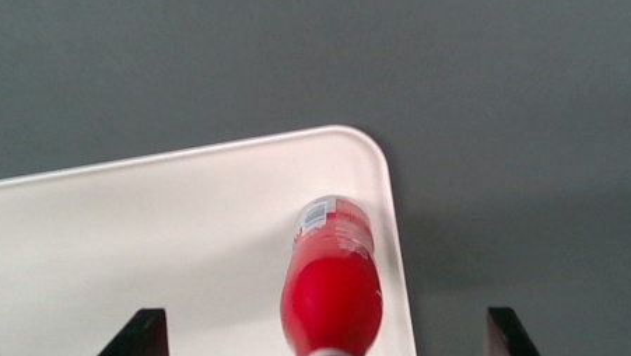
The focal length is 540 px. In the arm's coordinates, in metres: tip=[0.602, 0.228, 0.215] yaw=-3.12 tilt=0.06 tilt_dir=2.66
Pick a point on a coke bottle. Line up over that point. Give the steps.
Coke bottle: pixel (332, 307)
Going straight down, the gripper lands at: (324, 160)
Offset right in the image ≈ 0.003 m
Offset up in the image ≈ -0.038 m
Image right, in the arm's axes = (cos(yaw), sin(yaw)) = (cos(-3.12), sin(-3.12)) = (-1.000, -0.022)
Image up, in the arm's axes = (-sin(yaw), cos(yaw)) = (0.022, -1.000)
Move = offset right × image right + offset up × image up = 0.003 × (-1.000, -0.022) + (-0.038) × (0.022, -1.000) = (-0.004, 0.038) m
Goal = tip + move = (0.602, 0.228) + (-0.004, 0.038) = (0.598, 0.266) m
Length of the move = √((-0.004)² + 0.038²) = 0.038 m
Already lined up (within 0.02 m)? 0.038 ≥ 0.02, so no
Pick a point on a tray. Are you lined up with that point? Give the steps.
Tray: pixel (69, 286)
Going straight down, the gripper lands at: (324, 160)
Offset right in the image ≈ -0.180 m
Offset up in the image ≈ -0.083 m
Image right, in the arm's axes = (cos(yaw), sin(yaw)) = (cos(-3.12), sin(-3.12)) = (-1.000, -0.022)
Image up, in the arm's axes = (-sin(yaw), cos(yaw)) = (0.022, -1.000)
Move = offset right × image right + offset up × image up = -0.180 × (-1.000, -0.022) + (-0.083) × (0.022, -1.000) = (0.178, 0.087) m
Goal = tip + move = (0.602, 0.228) + (0.178, 0.087) = (0.780, 0.315) m
Length of the move = √(0.178² + 0.087²) = 0.198 m
Lined up (within 0.02 m)? 0.198 ≥ 0.02, so no
